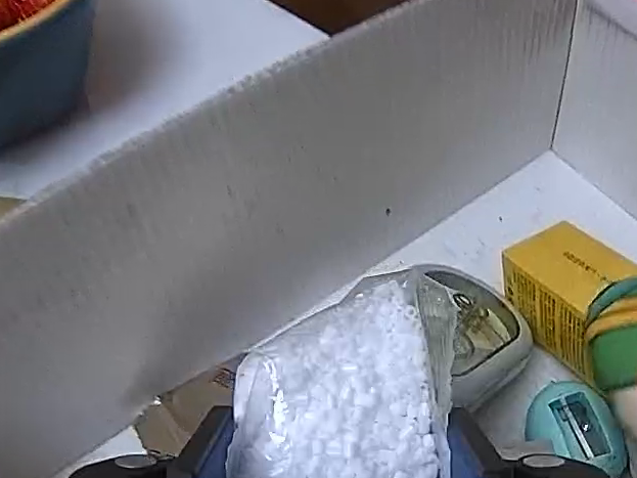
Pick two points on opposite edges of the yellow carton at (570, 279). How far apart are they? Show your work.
Actual size: about 4.1 cm
Edges: (533, 338), (596, 239)
Size in pixels = sqrt((596 - 533)^2 + (338 - 239)^2) = 117 px
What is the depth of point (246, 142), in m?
0.222
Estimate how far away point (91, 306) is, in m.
0.218
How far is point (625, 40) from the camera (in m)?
0.264
